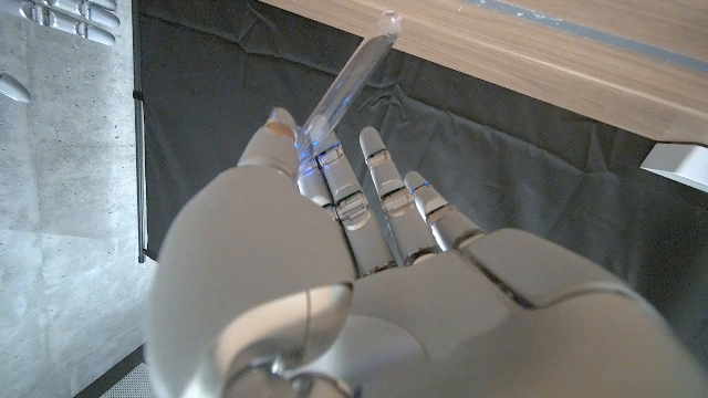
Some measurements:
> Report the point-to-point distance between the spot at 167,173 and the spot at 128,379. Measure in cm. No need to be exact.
101
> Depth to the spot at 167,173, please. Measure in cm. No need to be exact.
83
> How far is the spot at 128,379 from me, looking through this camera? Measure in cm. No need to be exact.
116
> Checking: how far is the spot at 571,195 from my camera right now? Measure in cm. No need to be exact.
48
